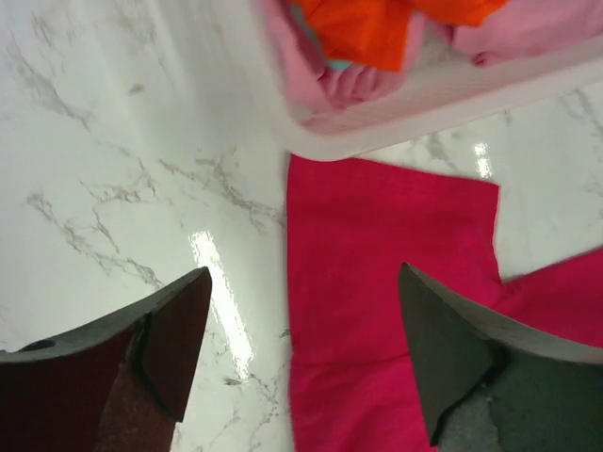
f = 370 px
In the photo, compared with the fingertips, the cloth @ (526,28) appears higher.
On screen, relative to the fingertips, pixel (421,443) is lower.
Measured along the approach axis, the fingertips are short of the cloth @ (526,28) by 0.191 m.
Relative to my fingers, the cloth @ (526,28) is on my right.
